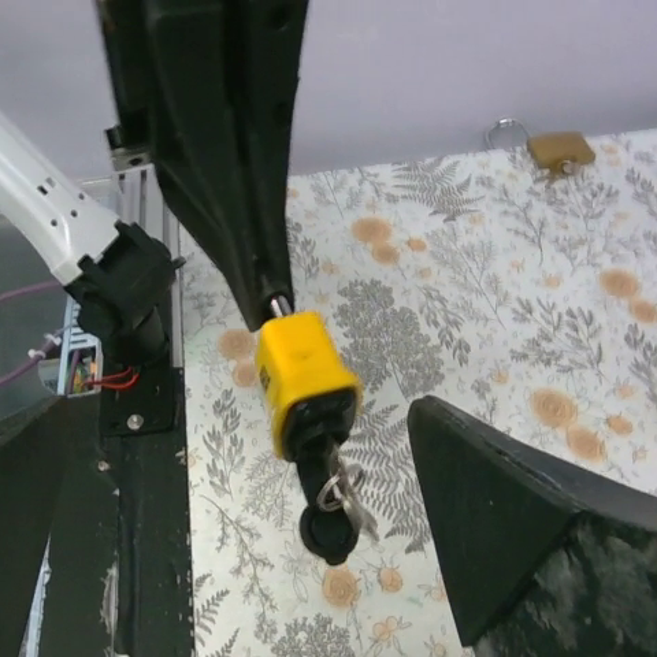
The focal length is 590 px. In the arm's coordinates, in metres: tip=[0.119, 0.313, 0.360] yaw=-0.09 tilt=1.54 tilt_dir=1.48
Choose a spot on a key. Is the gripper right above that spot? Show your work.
Key: at (356, 513)
Where the gripper would land: below the picture
Offset right in the picture ≈ 0.033 m
Offset up in the picture ≈ 0.001 m
Picture right, in the arm's axes = (cos(yaw), sin(yaw)) = (cos(-0.09), sin(-0.09)) = (0.996, -0.090)
Picture up, in the arm's axes = (-sin(yaw), cos(yaw)) = (0.090, 0.996)
Move = offset right × picture right + offset up × picture up = 0.033 × (0.996, -0.090) + 0.001 × (0.090, 0.996) = (0.033, -0.002) m
New position = tip + move = (0.119, 0.313) + (0.033, -0.002) = (0.152, 0.311) m
Length of the move = √(0.033² + (-0.002)²) = 0.033 m
Lined up (within 0.02 m)? 0.033 ≥ 0.02, so no
